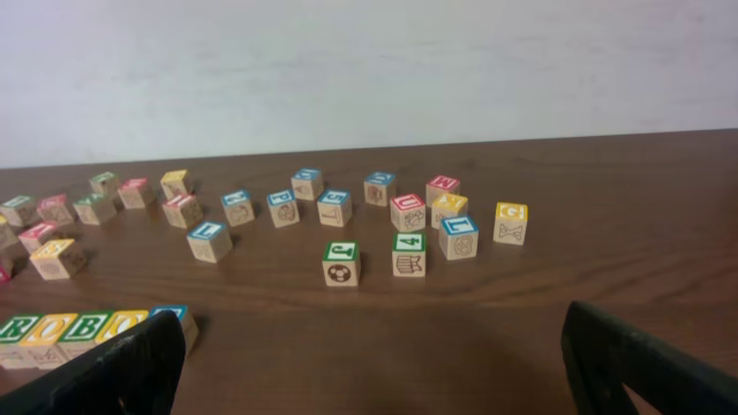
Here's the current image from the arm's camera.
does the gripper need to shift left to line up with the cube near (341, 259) Yes
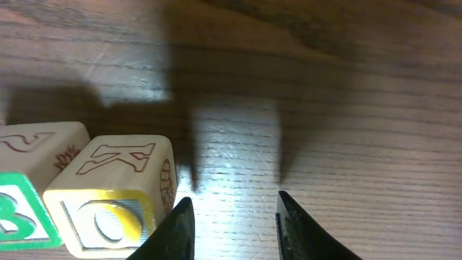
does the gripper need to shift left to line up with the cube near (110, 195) Yes
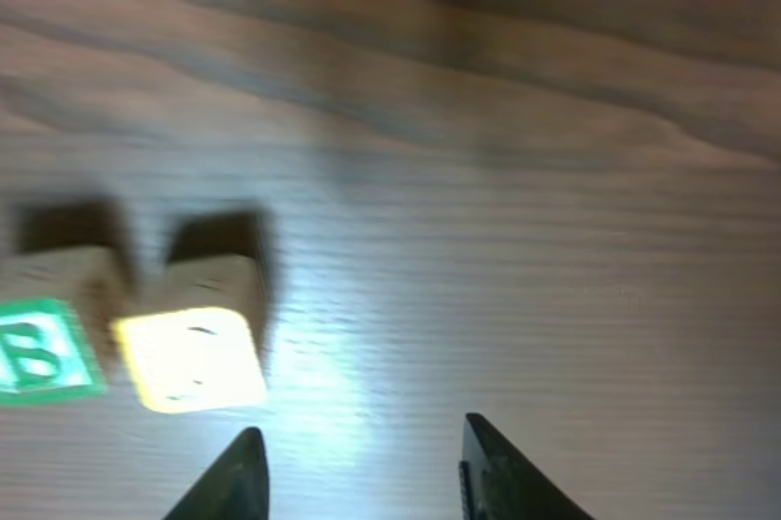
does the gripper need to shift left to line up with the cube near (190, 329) Yes
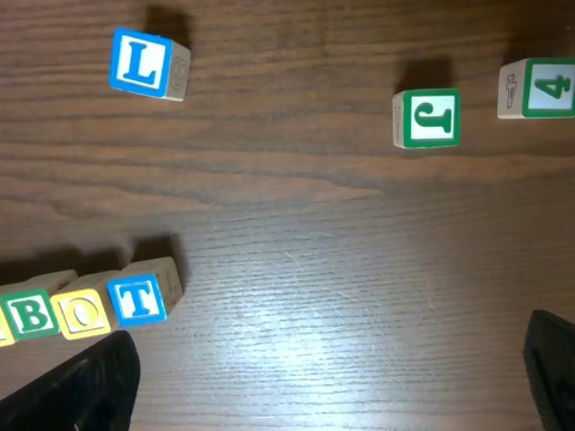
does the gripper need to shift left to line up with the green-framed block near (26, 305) Yes
